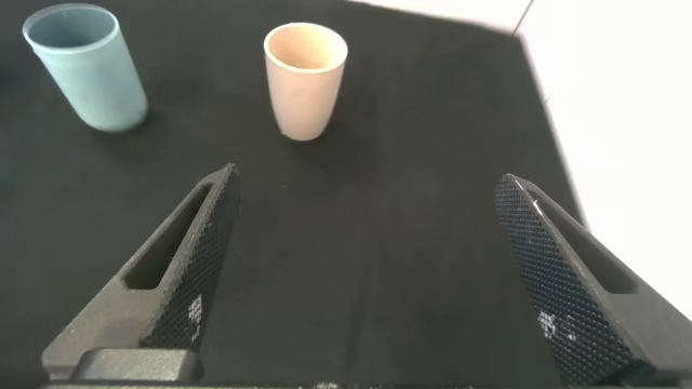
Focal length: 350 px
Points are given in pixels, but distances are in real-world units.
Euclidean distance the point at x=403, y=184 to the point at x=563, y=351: 30.4 centimetres
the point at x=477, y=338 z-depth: 30.0 centimetres
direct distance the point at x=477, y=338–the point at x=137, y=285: 29.2 centimetres
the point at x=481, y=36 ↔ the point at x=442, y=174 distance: 33.7 centimetres
